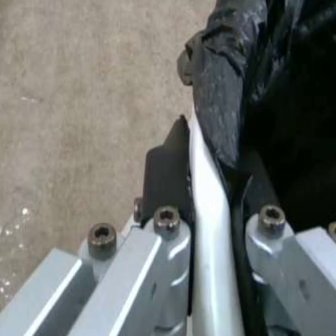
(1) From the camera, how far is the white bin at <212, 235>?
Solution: ~102 mm
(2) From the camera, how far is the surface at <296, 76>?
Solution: ~174 mm
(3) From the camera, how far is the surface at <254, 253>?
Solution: ~93 mm
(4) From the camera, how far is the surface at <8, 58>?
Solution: ~571 mm
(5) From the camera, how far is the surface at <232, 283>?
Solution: ~96 mm
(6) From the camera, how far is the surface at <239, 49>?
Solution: ~124 mm
